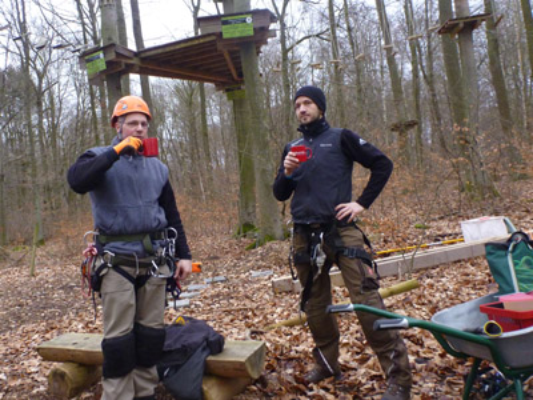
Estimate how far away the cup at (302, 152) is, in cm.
230.0
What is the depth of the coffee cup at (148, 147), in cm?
220.0
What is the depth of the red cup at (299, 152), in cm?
230.0
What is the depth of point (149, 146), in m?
2.159
